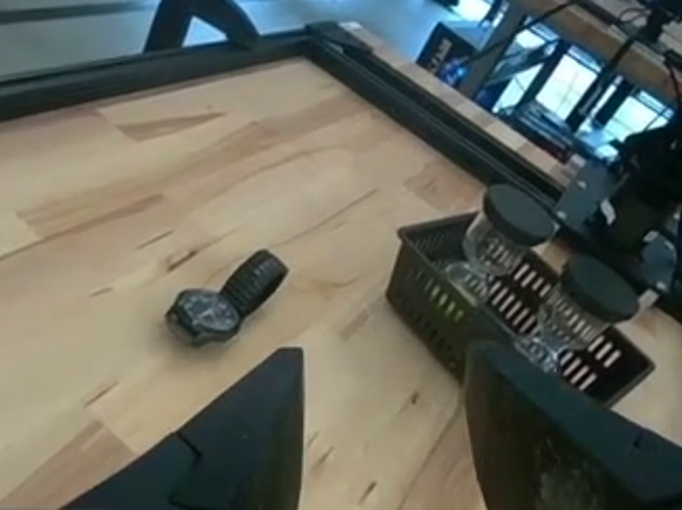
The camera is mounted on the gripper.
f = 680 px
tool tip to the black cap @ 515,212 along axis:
28 cm
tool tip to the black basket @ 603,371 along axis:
30 cm
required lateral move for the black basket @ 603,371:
right
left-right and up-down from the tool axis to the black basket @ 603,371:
right: 17 cm, down: 17 cm
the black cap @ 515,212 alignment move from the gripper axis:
right: 10 cm, down: 6 cm
